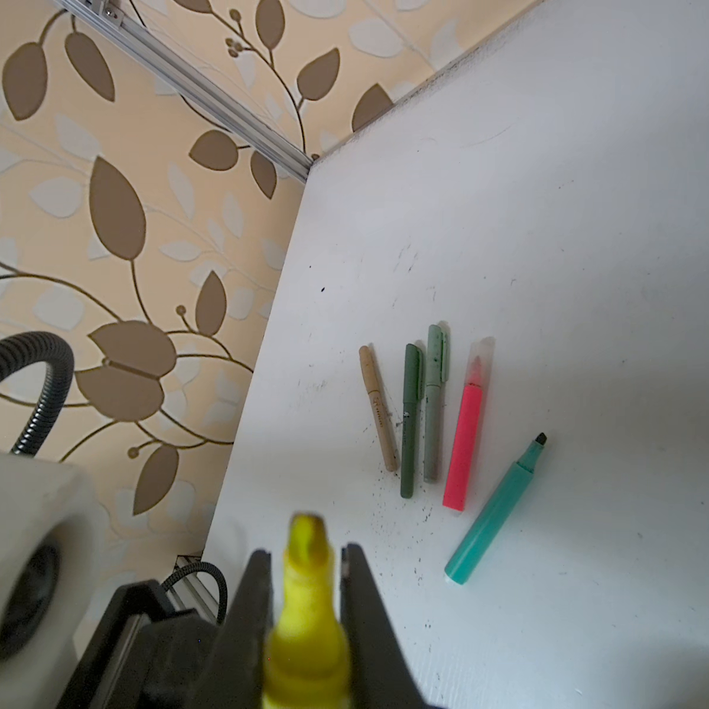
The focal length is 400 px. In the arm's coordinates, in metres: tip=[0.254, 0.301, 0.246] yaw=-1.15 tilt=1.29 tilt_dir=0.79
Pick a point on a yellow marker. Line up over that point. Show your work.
Yellow marker: at (305, 638)
Spot straight below the gripper: (299, 571)
Gap right in the image ≈ 0.020 m
Gap up in the image ≈ -0.013 m
Image right, in the arm's axes = (cos(yaw), sin(yaw)) = (cos(-1.15), sin(-1.15)) = (0.408, -0.913)
Image up, in the arm's axes = (-sin(yaw), cos(yaw)) = (0.913, 0.408)
Move = gap right × image right + gap up × image up = 0.020 × (0.408, -0.913) + (-0.013) × (0.913, 0.408) = (-0.004, -0.024) m
Goal = tip + move = (0.254, 0.301) + (-0.004, -0.024) = (0.250, 0.277) m
Length of the move = √((-0.004)² + (-0.024)²) = 0.024 m
Lined up already (within 0.02 m)? 0.024 ≥ 0.02, so no
